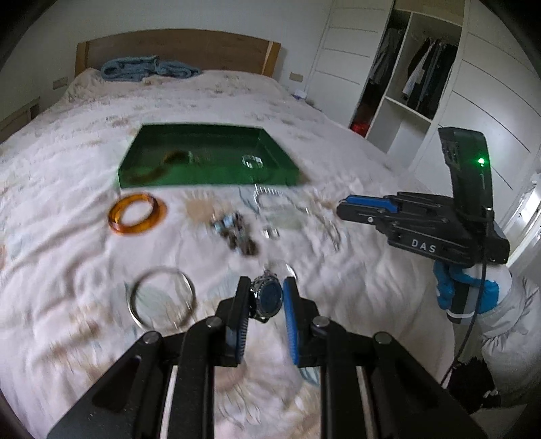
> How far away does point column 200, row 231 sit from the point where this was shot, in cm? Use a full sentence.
Point column 200, row 231 is at a depth of 24.0 cm.
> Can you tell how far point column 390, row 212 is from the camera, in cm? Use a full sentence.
Seen from the camera, point column 390, row 212 lies at a depth of 16.0 cm.
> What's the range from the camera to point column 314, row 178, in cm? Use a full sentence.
The distance from the camera to point column 314, row 178 is 41.0 cm.
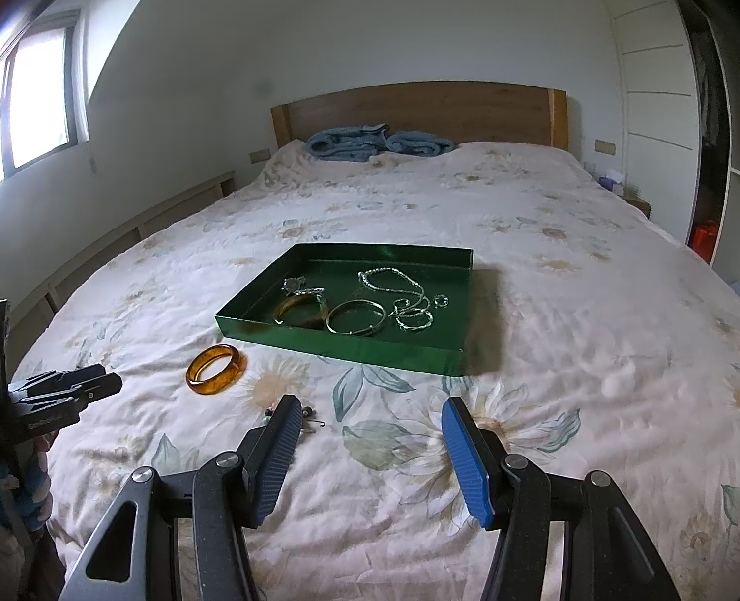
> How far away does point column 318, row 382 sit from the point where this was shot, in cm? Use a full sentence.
Point column 318, row 382 is at a depth of 28.5 cm.
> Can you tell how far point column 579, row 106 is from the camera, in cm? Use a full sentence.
Seen from the camera, point column 579, row 106 lies at a depth of 127.1 cm.
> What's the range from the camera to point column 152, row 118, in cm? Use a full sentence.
The distance from the camera to point column 152, row 118 is 120.1 cm.
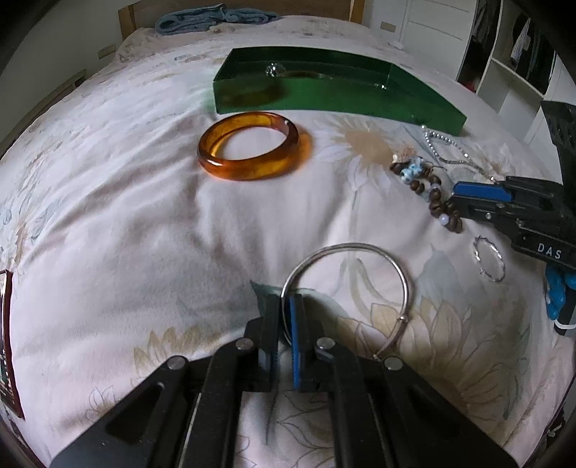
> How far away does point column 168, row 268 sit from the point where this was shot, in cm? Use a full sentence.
Point column 168, row 268 is at a depth of 10.1 cm.
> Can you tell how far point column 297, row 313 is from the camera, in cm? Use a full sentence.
Seen from the camera, point column 297, row 313 lies at a depth of 8.8 cm.
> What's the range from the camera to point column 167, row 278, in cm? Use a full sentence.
The distance from the camera to point column 167, row 278 is 9.9 cm.
